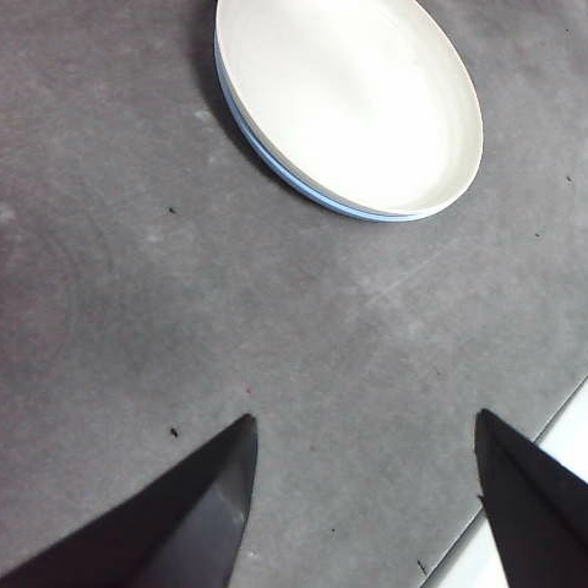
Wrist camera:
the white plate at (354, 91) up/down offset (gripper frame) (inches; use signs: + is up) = 2.7
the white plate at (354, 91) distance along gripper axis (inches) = 12.9
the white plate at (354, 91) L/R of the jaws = left
